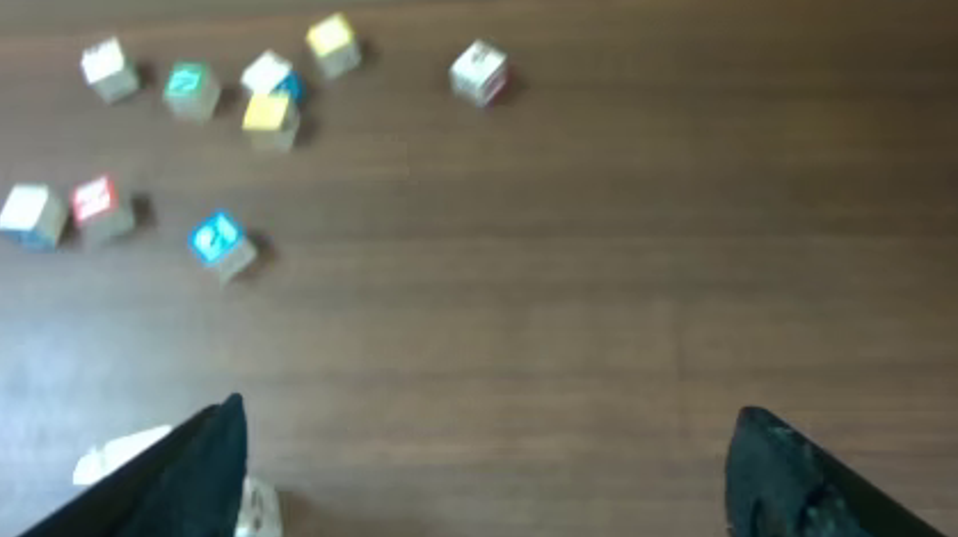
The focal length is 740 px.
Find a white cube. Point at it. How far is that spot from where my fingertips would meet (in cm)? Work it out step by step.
Where the fingertips would meet: pixel (484, 442), depth ≈ 9.5 cm
White cube: pixel (33, 213), depth ≈ 53.0 cm
Ahead = object depth − fingertip depth = 53.0 − 9.5 = 43.5 cm
Right of the fingertips ≈ -32.6 cm
Down from the fingertips ≈ -0.3 cm
Distance = √(ahead² + right² + down²) = √(43.5² + (-32.6)² + (-0.3)²) = 54.4 cm
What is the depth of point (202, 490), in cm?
8.2
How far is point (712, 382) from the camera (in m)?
0.46
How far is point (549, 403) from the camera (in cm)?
46.1
